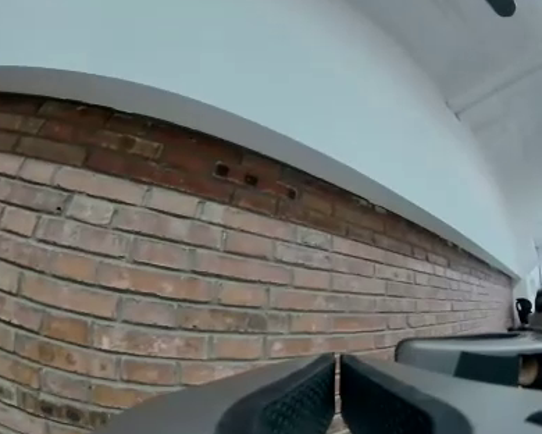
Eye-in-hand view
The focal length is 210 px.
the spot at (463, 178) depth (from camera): 977mm
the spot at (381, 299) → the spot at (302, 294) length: 308mm
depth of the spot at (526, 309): 1058mm
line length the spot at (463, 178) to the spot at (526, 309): 1981mm
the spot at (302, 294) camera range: 517mm
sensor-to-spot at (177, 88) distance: 426mm
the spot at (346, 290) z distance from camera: 567mm
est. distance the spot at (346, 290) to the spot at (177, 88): 658mm
